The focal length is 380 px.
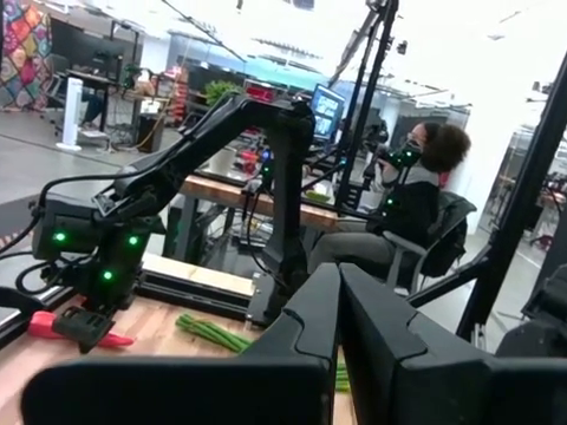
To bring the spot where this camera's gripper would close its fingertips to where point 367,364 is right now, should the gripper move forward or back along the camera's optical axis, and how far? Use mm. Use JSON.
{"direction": "back", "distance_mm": 35}

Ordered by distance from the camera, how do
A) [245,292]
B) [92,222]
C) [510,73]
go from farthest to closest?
1. [510,73]
2. [245,292]
3. [92,222]

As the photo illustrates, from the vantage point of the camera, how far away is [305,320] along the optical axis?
6.9cm

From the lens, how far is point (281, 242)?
0.70 m

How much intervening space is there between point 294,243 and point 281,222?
0.165 ft

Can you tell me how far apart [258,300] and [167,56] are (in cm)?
559.6

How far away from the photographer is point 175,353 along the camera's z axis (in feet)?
2.01

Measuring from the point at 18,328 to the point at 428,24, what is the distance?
217.33 inches

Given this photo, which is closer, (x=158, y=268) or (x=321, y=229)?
(x=158, y=268)

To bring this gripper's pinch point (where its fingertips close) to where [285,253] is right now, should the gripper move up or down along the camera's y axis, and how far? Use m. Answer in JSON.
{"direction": "down", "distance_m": 0.055}

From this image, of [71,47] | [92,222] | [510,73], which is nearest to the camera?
[92,222]

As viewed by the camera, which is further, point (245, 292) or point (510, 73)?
point (510, 73)

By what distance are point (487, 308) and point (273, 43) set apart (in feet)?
17.09

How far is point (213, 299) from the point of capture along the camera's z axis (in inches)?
30.42

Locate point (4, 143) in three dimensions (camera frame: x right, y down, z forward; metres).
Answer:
(-3.233, -0.801, 4.633)

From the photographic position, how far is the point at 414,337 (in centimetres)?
6.2

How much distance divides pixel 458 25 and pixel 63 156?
5.18m

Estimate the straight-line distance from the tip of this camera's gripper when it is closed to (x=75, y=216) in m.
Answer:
0.53

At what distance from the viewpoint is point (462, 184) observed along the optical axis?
16.423 ft

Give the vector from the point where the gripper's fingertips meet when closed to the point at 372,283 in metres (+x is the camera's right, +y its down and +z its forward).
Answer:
(0.003, -0.004, -0.022)

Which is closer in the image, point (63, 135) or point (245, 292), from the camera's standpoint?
point (245, 292)

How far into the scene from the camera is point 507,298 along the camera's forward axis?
3684 millimetres

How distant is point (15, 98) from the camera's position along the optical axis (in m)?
5.55

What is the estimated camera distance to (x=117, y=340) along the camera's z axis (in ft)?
1.95

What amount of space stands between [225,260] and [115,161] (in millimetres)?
3059

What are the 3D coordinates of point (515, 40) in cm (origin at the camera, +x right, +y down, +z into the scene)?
(291.2, -215.9, 458.8)

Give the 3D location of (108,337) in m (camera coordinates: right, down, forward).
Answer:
(-0.264, 0.189, 0.593)
